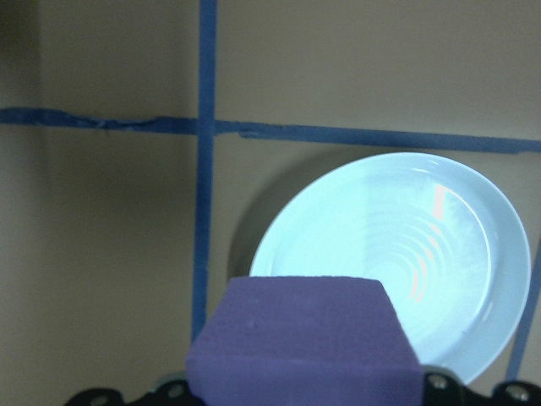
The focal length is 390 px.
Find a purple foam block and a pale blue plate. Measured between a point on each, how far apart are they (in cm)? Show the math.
Purple foam block: at (303, 342), depth ≈ 11.1 cm
Pale blue plate: at (394, 259), depth ≈ 26.7 cm
Difference across the image ≈ 7.4 cm
Depth difference = 26.7 − 11.1 = 15.6 cm
Straight-line distance = √(difference across the image² + depth difference²) = √(7.4² + 15.6²) = 17.3 cm
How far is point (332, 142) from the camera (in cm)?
24.8
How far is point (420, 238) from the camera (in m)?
0.264
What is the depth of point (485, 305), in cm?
27.8
